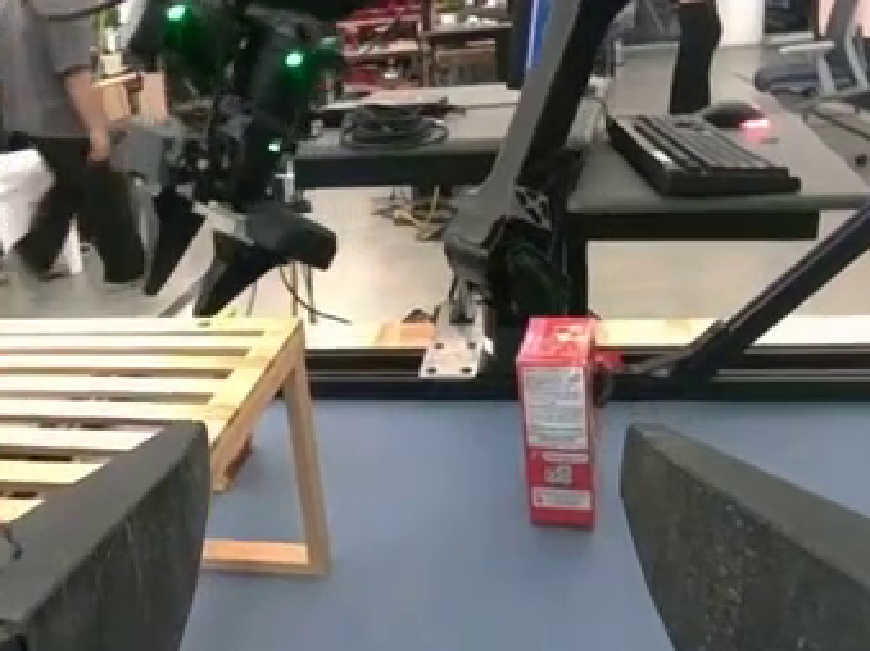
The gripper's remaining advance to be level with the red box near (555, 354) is 36.6 cm.
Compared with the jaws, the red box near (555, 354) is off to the right.
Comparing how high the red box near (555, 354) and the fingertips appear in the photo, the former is higher.
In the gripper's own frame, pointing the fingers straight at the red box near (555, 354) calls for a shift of 11.6 cm right and 13.9 cm down.
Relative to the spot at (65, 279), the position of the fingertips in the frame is lower.
